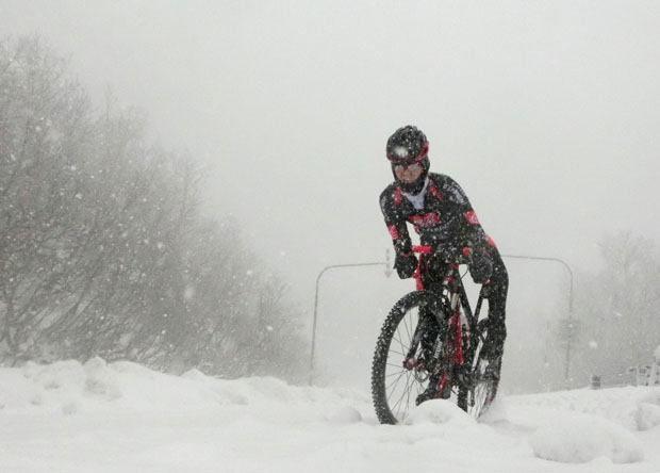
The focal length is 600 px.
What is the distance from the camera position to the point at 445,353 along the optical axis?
426 cm

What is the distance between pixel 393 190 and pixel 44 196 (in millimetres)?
12909

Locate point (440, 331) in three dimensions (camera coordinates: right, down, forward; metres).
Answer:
(0.77, 0.67, 4.23)

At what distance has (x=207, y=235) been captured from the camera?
31672mm

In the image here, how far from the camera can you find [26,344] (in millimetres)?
17031

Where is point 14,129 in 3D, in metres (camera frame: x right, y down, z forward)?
(-8.90, -3.02, 16.95)

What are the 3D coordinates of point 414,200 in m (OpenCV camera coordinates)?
(0.62, -0.26, 4.43)

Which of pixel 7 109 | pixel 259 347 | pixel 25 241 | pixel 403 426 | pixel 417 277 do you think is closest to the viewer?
pixel 403 426

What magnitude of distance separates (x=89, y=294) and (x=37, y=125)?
5.36m

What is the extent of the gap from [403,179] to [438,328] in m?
1.08

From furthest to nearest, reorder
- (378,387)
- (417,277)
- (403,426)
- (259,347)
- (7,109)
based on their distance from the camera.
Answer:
(259,347) → (7,109) → (417,277) → (378,387) → (403,426)

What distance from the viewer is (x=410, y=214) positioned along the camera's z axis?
14.9 ft

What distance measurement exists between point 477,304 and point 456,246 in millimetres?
650

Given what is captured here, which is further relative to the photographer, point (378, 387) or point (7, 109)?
point (7, 109)

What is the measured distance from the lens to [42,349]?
16.9 metres

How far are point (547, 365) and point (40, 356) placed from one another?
3895 centimetres

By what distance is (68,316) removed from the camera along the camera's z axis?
16.3 meters

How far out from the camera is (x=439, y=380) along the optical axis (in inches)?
167

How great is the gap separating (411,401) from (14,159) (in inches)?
507

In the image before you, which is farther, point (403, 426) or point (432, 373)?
point (432, 373)

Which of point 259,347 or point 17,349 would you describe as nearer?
point 17,349

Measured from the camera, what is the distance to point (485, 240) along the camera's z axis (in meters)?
4.45

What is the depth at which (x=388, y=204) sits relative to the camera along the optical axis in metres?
4.55
